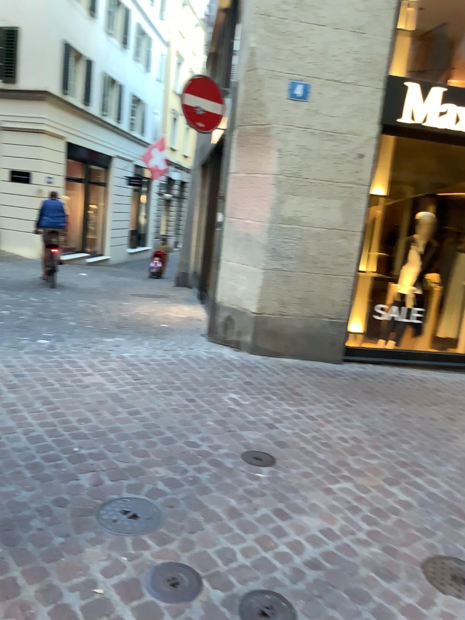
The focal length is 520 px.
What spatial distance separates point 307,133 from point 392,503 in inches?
132

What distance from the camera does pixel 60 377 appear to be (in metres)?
3.64

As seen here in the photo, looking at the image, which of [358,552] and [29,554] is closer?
[29,554]

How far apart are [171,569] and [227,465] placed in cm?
89

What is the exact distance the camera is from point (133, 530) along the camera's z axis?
81.8 inches

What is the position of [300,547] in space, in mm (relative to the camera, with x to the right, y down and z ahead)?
(286, 1017, 2146)

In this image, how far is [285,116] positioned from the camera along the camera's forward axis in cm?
482

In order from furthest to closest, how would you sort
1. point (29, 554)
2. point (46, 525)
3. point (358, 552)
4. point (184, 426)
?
point (184, 426) > point (358, 552) > point (46, 525) > point (29, 554)

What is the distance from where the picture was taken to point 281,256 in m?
5.00

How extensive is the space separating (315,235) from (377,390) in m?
1.54

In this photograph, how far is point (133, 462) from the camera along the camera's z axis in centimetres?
261

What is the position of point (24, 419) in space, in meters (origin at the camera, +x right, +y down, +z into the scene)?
(-1.18, 0.66, 2.92)

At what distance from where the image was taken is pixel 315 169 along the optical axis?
4.77 metres

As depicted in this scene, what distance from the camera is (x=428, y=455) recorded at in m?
3.35

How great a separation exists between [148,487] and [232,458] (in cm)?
60

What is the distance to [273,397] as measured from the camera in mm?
3996

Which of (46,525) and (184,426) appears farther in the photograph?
(184,426)

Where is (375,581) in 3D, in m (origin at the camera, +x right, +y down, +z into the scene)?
(0.56, 1.08, 2.00)

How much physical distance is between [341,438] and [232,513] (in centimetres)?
129

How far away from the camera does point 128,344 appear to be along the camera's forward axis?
15.6ft

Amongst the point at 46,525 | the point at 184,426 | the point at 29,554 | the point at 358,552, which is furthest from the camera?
the point at 184,426

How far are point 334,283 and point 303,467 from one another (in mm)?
2403
